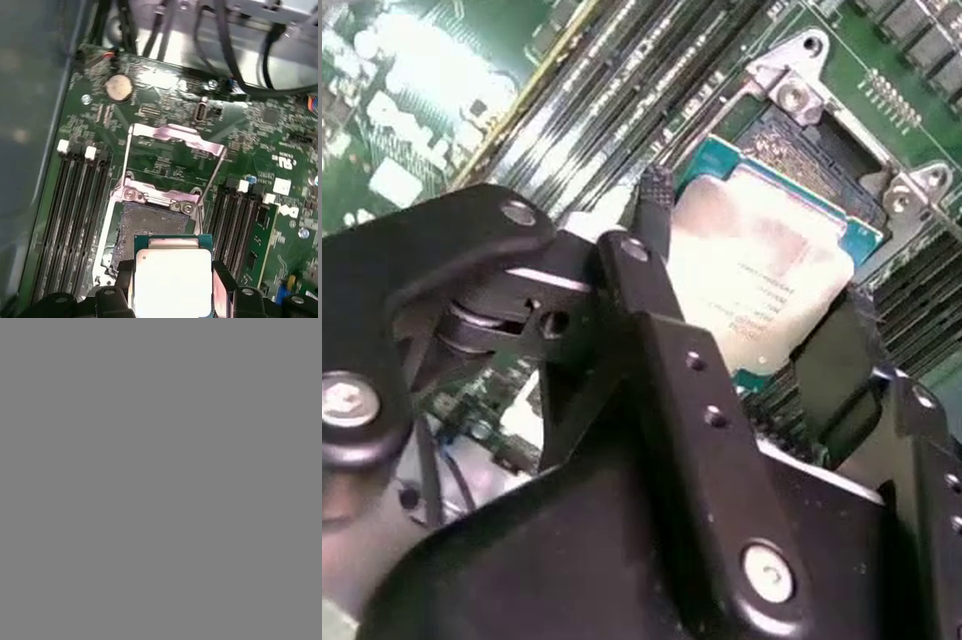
1. Quick one: depth of point (640, 3)?
1. 284 mm
2. 62 mm
3. 103 mm
4. 171 mm
4. 171 mm
2. At what distance from the camera does the cpu at (764, 274) appear?
1. 43 mm
2. 258 mm
3. 142 mm
4. 78 mm
3. 142 mm
3. Please report the distance between the lens and point (869, 147).
1. 178 mm
2. 290 mm
3. 109 mm
1. 178 mm
4. How far is point (936, 167) from where the picture was taken?
1. 543 mm
2. 317 mm
3. 185 mm
3. 185 mm
5. Distance of point (455, 464) from the lens?
1. 675 mm
2. 232 mm
3. 396 mm
2. 232 mm
